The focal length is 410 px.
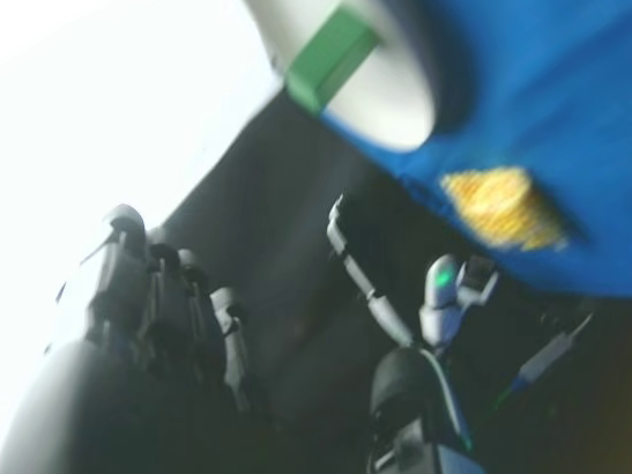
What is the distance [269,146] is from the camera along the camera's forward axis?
0.51 m

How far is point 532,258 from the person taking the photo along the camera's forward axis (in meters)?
0.37

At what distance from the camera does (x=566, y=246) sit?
29.2 centimetres

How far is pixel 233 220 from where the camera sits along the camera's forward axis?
506 mm

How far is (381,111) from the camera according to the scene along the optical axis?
0.29 meters

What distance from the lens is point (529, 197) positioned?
248 mm

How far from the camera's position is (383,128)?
30.4cm

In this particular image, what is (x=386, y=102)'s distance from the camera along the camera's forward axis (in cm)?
28.6
